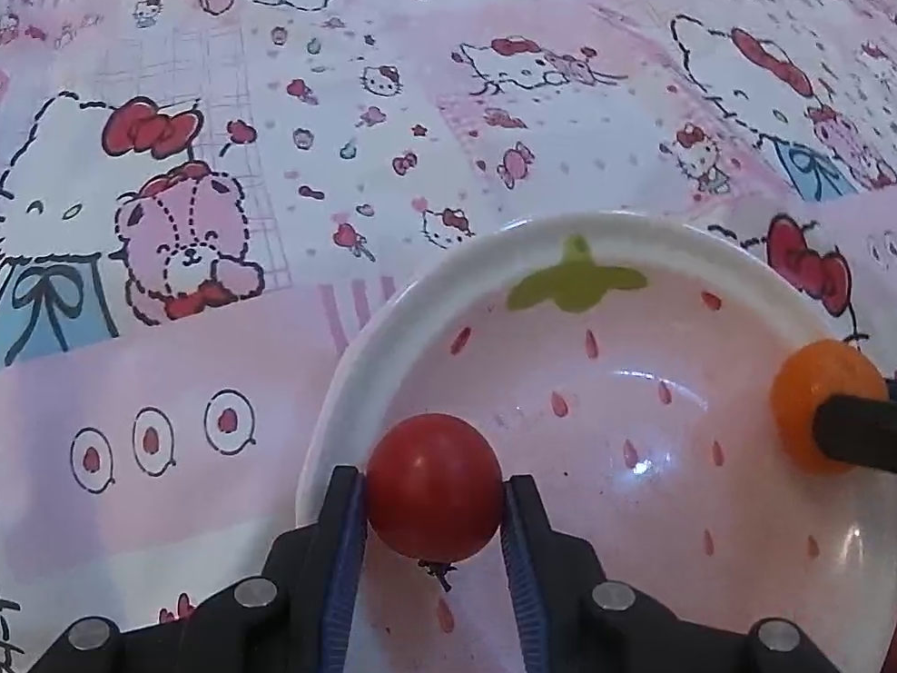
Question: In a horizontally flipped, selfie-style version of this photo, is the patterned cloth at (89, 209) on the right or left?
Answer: right

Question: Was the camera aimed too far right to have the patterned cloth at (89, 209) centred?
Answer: yes

